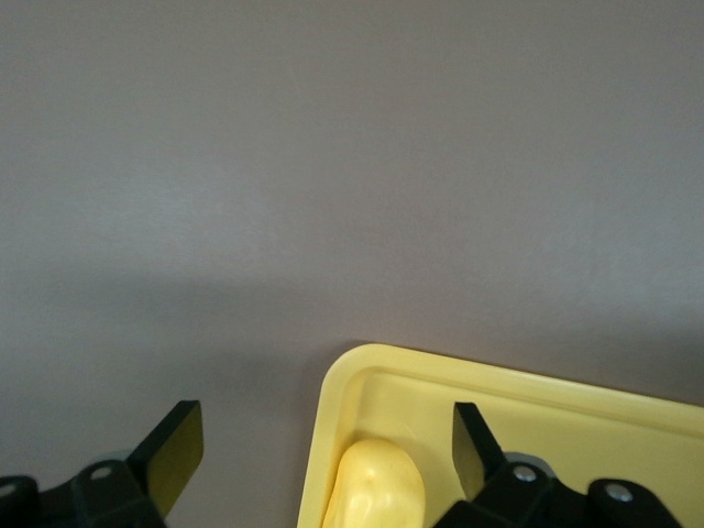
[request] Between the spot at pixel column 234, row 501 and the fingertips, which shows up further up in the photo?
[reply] the fingertips
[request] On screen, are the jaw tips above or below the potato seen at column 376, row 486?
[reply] above
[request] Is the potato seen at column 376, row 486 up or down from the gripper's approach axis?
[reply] down
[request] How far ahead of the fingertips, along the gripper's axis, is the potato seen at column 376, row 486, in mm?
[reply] 93
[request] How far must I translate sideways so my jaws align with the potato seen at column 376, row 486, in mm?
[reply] 23 right
